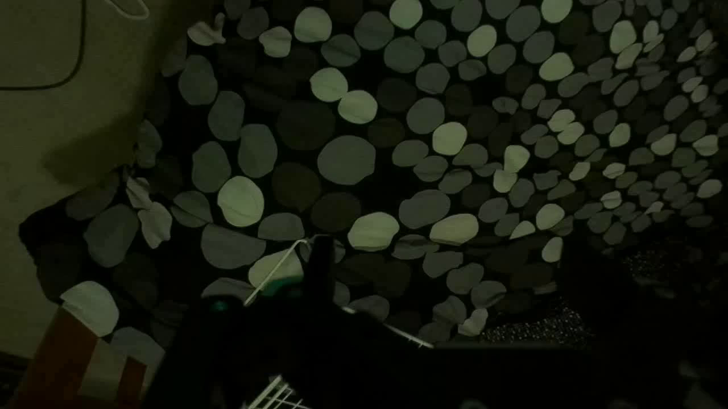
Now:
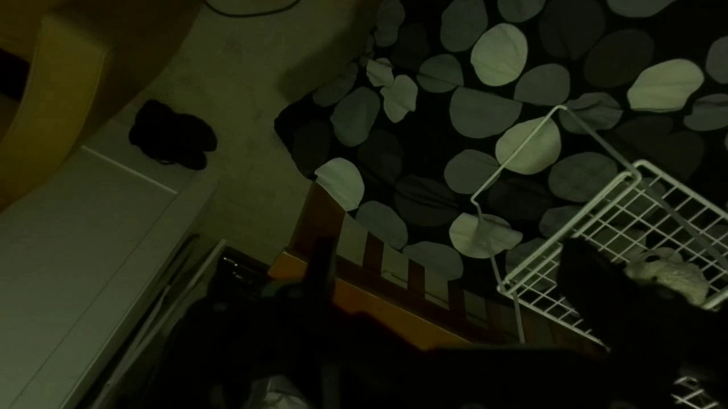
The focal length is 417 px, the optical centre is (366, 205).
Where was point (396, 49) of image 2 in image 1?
[155, 172]
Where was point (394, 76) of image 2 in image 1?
[151, 201]
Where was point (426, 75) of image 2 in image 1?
[179, 207]
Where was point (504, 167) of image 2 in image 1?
[259, 289]
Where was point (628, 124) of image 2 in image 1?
[351, 259]
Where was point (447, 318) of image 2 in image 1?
out of view
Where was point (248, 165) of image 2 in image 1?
[3, 248]
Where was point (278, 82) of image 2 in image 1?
[44, 160]
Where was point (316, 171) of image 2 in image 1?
[63, 295]
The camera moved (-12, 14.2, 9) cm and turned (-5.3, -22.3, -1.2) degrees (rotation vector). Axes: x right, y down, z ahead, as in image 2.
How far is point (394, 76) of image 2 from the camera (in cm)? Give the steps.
Match in image 1: (151, 201)
Lens distortion: small
With the camera's turn undone = (151, 201) rotated by (5.3, 22.3, 1.2) degrees = (330, 162)
Disparity in y = 162 - 76 = 86 px
Pixels from centre = 162 - 205 = -43 px
Depth = (focal length · move down - pixels from centre · move ahead) / disparity = (417 · 14.2 - (-43) · 9) / 86 = (5921.4 - (-387)) / 86 = 6308.4 / 86 = 73.4 cm
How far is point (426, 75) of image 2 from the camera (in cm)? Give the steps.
Match in image 1: (179, 207)
Lens distortion: small
With the camera's turn undone = (179, 207) rotated by (5.3, 22.3, 1.2) degrees = (353, 167)
Disparity in y = 167 - 75 = 92 px
Pixels from centre = 167 - 205 = -38 px
Depth = (focal length · move down - pixels from centre · move ahead) / disparity = (417 · 14.2 - (-38) · 9) / 92 = (5921.4 - (-342)) / 92 = 6263.4 / 92 = 68.1 cm
